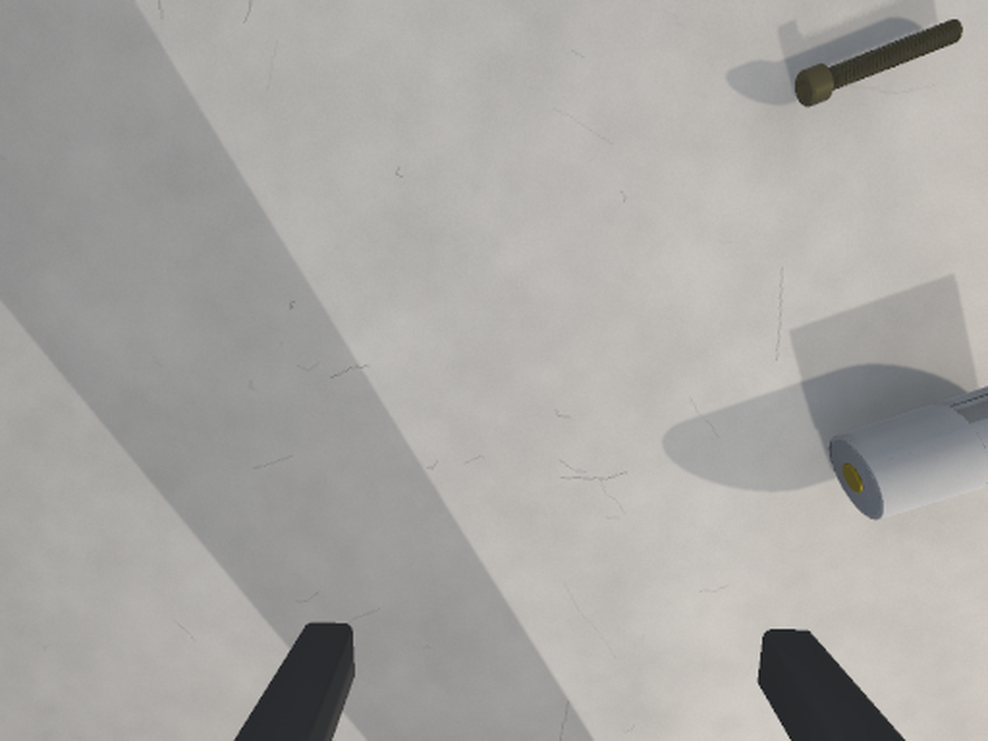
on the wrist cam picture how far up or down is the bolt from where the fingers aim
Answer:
Up by 0.135 metres.
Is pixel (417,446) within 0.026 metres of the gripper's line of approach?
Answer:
No.
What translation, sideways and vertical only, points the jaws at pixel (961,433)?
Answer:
Right by 0.149 metres; up by 0.011 metres.
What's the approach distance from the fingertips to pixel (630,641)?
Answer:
Around 0.129 metres.
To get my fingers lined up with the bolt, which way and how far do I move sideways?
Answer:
Right by 0.113 metres.
